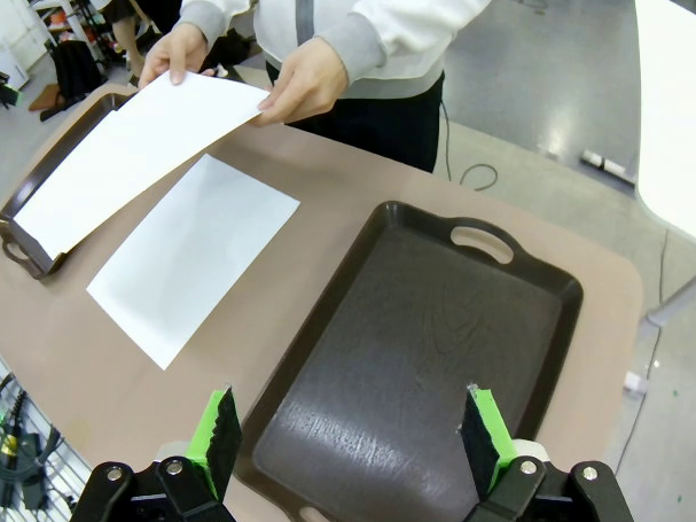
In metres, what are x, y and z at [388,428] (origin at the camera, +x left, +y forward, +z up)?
(-0.044, 0.426, -0.182)

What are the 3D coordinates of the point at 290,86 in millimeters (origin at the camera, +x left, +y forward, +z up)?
(62, 419, 189)

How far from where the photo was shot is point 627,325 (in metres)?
0.454

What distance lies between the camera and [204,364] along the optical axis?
484 mm

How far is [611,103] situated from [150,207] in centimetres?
240.5

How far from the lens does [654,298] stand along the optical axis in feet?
4.548

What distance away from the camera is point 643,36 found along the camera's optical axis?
0.805 metres

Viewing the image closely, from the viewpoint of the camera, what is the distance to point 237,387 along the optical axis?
46.8 centimetres

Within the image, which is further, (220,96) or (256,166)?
(256,166)

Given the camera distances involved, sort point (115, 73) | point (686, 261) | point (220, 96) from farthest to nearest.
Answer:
point (115, 73) → point (686, 261) → point (220, 96)

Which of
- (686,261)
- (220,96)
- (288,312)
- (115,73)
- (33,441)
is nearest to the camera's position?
(220,96)

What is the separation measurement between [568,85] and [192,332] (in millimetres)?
2388

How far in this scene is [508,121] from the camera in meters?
1.897

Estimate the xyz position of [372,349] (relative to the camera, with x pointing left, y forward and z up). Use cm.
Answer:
(-2.8, 47.0, -10.2)

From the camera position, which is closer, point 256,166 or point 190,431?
point 190,431

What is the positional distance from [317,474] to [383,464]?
0.073 m

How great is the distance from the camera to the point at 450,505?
1.239 feet

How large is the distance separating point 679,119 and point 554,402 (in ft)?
2.303

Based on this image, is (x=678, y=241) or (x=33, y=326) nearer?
(x=33, y=326)

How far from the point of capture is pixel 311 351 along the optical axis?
1.554ft

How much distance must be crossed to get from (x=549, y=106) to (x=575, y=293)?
1.897 meters

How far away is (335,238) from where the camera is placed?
1.813 ft

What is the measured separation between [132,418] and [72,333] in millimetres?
178
